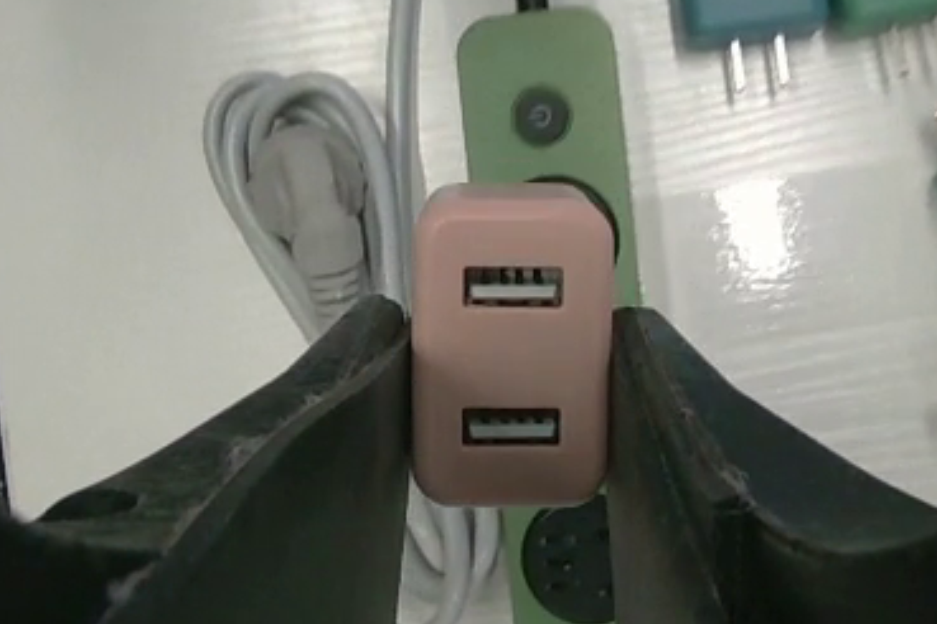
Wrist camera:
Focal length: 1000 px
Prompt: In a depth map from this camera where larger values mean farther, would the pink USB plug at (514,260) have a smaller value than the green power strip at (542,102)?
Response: Yes

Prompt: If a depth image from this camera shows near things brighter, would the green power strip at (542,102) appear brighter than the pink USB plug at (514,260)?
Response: No

